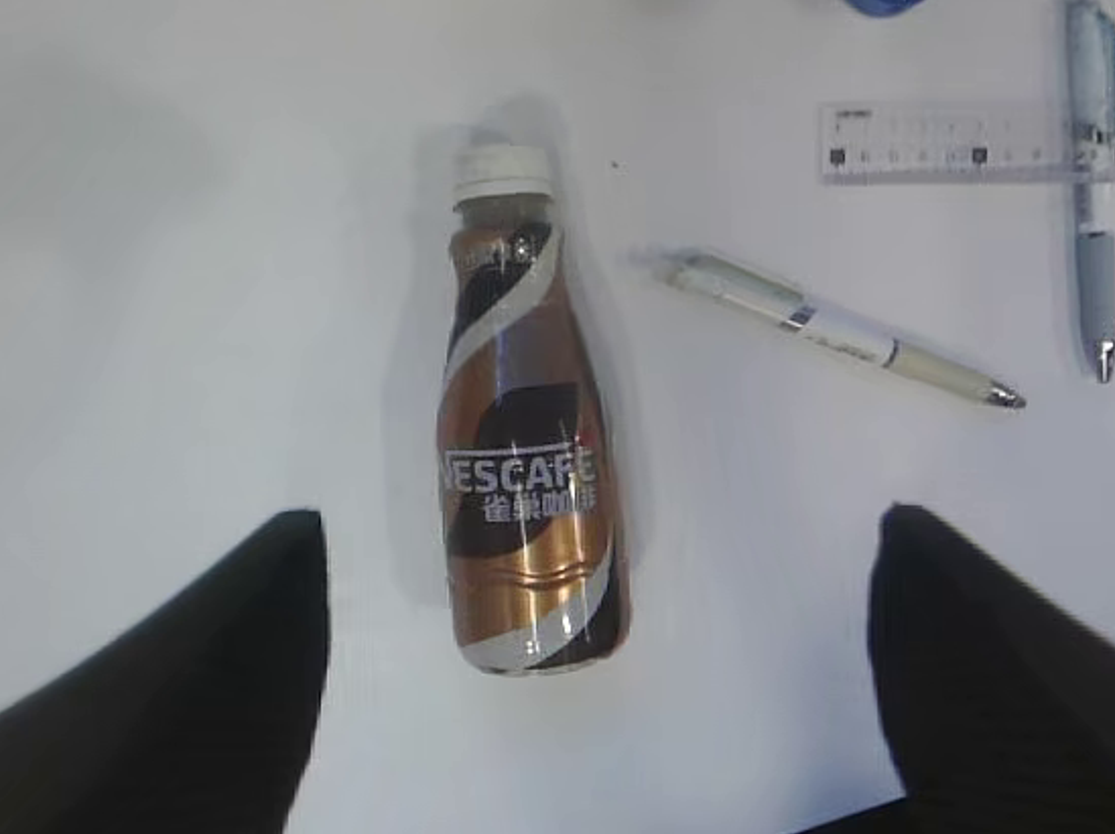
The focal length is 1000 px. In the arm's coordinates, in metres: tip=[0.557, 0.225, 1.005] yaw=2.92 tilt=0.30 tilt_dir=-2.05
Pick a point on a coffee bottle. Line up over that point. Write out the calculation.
Coffee bottle: pixel (529, 475)
Where the gripper would land: (546, 374)
Offset right in the image ≈ -0.006 m
Offset up in the image ≈ -0.030 m
Image right, in the arm's axes = (cos(yaw), sin(yaw)) = (cos(2.92), sin(2.92)) = (-0.976, 0.220)
Image up, in the arm's axes = (-sin(yaw), cos(yaw)) = (-0.220, -0.976)
Move = offset right * image right + offset up * image up = -0.006 * (-0.976, 0.220) + (-0.030) * (-0.220, -0.976) = (0.012, 0.028) m
Target = tip + move = (0.557, 0.225) + (0.012, 0.028) = (0.569, 0.253) m
Length of the move = sqrt(0.012^2 + 0.028^2) = 0.030 m
Lined up before moving (within 0.02 m)? 0.030 >= 0.02, so no
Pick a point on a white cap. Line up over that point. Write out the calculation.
White cap: pixel (496, 167)
Where the gripper would land: (546, 374)
Offset right in the image ≈ -0.015 m
Offset up in the image ≈ 0.063 m
Image right, in the arm's axes = (cos(yaw), sin(yaw)) = (cos(2.92), sin(2.92)) = (-0.976, 0.220)
Image up, in the arm's axes = (-sin(yaw), cos(yaw)) = (-0.220, -0.976)
Move = offset right * image right + offset up * image up = -0.015 * (-0.976, 0.220) + 0.063 * (-0.220, -0.976) = (0.001, -0.065) m
Target = tip + move = (0.557, 0.225) + (0.001, -0.065) = (0.558, 0.160) m
Length of the move = sqrt(0.001^2 + (-0.065)^2) = 0.065 m
Lined up before moving (within 0.02 m)? 0.065 >= 0.02, so no
